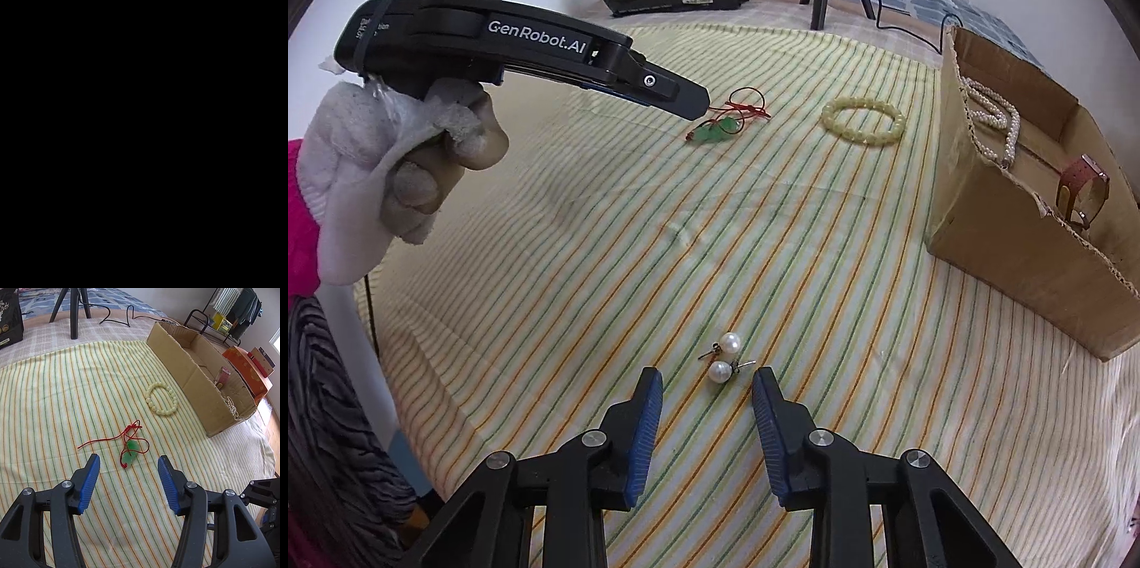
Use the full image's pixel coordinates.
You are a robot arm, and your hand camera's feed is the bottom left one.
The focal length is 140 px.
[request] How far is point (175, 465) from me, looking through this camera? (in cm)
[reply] 17.0 cm
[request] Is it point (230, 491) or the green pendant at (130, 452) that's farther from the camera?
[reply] the green pendant at (130, 452)
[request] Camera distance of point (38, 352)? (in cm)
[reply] 17.3 cm
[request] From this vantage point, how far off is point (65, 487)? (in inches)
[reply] 2.6 in
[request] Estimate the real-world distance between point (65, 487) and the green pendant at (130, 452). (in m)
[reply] 0.096 m
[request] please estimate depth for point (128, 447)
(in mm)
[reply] 157 mm
